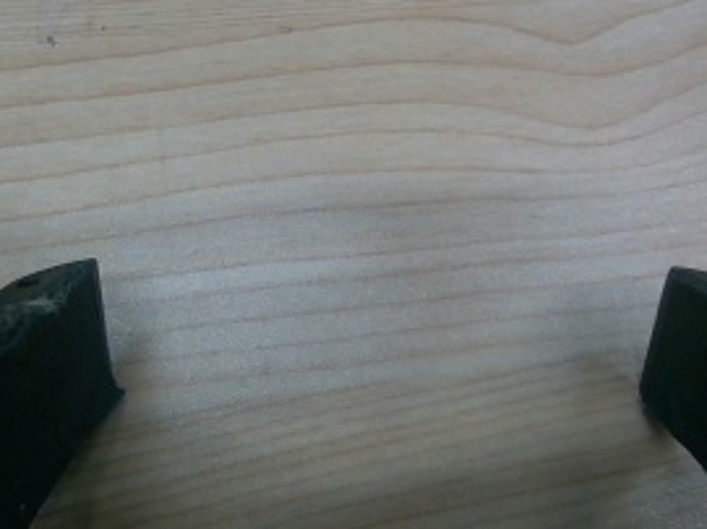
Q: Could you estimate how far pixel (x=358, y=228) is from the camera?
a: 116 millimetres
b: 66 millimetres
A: a
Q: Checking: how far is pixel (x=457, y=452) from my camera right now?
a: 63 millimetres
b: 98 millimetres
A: b
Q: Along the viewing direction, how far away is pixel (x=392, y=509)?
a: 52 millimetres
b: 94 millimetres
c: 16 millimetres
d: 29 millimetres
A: b
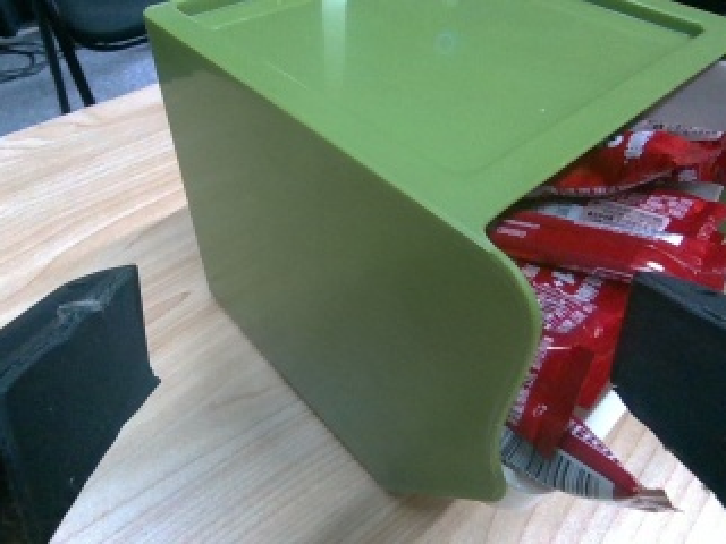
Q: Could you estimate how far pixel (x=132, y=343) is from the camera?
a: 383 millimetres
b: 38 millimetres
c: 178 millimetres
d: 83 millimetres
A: d
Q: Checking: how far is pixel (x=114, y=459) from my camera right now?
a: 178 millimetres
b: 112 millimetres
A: a
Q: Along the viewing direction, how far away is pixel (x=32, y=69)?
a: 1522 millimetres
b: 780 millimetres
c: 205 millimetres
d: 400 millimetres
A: a
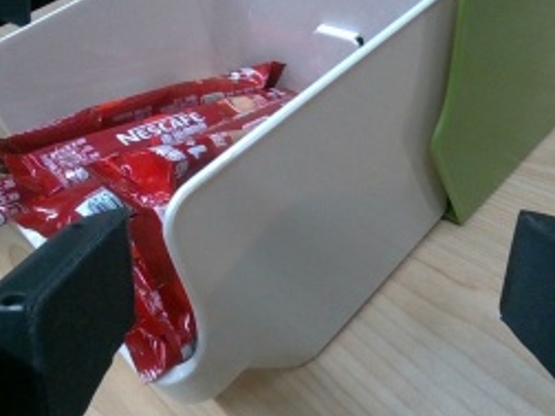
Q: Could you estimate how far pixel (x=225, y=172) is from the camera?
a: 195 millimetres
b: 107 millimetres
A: b
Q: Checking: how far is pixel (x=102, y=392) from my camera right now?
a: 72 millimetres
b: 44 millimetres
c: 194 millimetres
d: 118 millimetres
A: c
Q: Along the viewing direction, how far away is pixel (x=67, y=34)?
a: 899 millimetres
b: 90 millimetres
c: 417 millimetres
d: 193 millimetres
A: d
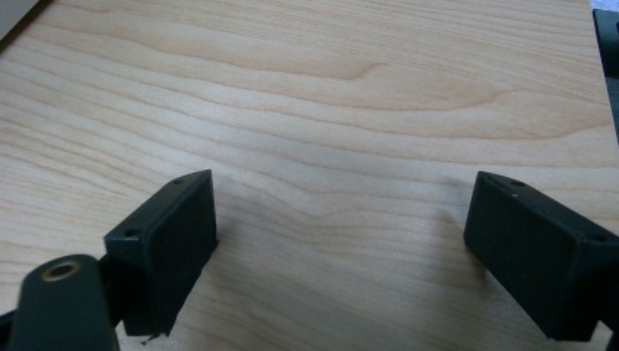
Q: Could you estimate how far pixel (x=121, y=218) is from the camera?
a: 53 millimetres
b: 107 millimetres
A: b
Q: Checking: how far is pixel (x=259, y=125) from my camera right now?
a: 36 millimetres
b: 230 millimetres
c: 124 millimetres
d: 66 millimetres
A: c
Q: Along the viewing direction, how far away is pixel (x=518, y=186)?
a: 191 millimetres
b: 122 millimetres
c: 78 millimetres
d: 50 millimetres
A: c
